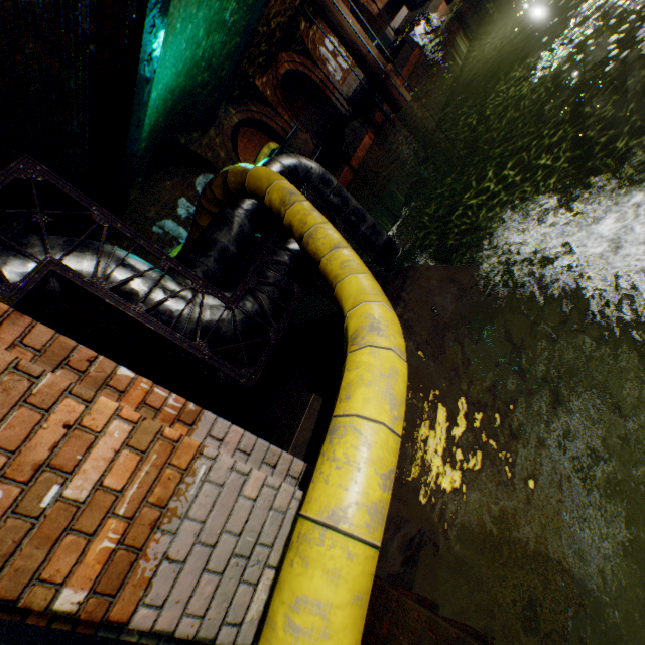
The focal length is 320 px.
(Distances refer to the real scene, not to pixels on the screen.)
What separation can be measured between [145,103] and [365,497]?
7.64 metres

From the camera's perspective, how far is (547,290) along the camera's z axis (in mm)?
2420

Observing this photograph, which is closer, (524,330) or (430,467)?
(430,467)

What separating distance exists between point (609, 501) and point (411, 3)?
36.1 m

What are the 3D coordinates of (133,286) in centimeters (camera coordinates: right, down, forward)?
(-177, -34, 303)

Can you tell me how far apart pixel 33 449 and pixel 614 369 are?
2.97 meters

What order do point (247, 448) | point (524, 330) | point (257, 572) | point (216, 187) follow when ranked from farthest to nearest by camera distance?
point (216, 187), point (524, 330), point (247, 448), point (257, 572)

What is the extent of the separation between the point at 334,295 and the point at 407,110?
16375 mm

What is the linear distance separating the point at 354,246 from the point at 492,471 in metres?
12.9

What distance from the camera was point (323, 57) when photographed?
18.5 meters

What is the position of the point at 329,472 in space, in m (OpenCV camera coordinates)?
(0.03, 0.72, 1.54)

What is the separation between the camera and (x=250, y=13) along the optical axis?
323 inches

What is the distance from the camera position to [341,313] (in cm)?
260

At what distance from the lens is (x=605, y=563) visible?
150cm

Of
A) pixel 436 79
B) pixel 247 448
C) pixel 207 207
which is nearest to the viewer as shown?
pixel 247 448

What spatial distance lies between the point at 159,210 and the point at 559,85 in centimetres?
1769

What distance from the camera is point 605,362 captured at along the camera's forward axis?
6.85ft

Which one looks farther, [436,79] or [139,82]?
[436,79]

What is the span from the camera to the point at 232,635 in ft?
4.55

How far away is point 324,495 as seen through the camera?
1.48 m

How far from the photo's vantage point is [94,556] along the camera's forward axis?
1.17 meters

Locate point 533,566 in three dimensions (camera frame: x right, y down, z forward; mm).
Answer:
(1036, 1200, 1583)

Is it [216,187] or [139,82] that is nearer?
[216,187]
